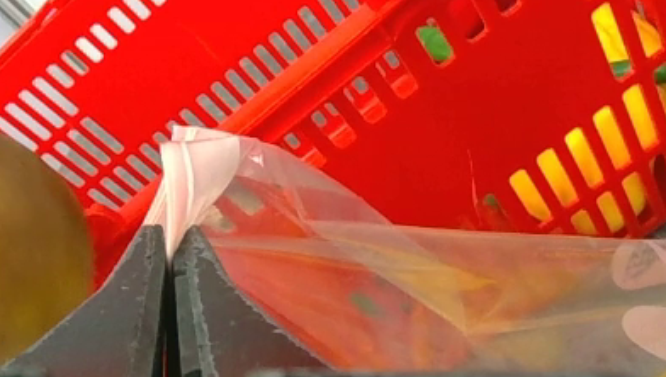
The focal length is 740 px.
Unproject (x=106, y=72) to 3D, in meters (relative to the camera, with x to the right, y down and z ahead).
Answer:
(-0.172, -0.089, 0.538)

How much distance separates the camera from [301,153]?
29.0 cm

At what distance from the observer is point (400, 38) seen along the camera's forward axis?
269mm

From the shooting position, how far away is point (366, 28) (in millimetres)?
258

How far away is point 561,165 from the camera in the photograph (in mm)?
361

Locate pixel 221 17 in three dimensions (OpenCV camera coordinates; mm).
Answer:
(-84, -129, 548)

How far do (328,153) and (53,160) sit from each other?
337 millimetres

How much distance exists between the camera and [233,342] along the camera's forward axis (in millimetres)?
87

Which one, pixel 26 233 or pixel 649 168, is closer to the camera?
pixel 26 233

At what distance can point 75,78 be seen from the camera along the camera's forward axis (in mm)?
532

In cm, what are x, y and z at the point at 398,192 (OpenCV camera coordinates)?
(2.6, 0.1, 32.2)

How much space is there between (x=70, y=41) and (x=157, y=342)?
484 millimetres

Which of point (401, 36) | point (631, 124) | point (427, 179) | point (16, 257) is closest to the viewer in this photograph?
point (16, 257)

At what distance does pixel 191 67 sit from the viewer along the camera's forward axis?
0.558 metres

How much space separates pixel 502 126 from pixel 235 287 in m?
0.239

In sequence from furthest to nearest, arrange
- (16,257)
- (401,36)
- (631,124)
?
(631,124)
(401,36)
(16,257)

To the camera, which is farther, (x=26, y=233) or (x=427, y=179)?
(x=427, y=179)

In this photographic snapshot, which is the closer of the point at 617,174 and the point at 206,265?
the point at 206,265

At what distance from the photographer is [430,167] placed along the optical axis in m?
0.322

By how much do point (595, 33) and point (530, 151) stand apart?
0.056m

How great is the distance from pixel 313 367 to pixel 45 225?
13.6 centimetres

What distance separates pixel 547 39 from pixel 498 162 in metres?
0.056

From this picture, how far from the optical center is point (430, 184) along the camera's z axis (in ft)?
1.076
